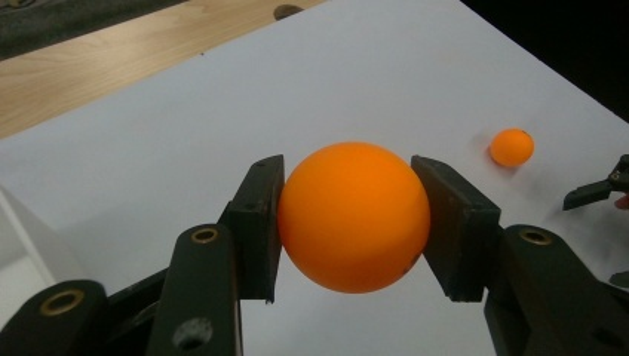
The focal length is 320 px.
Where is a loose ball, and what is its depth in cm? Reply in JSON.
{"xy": [512, 147], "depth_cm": 32.7}
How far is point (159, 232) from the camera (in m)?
0.246
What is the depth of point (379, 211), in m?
0.077
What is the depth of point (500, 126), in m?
0.382
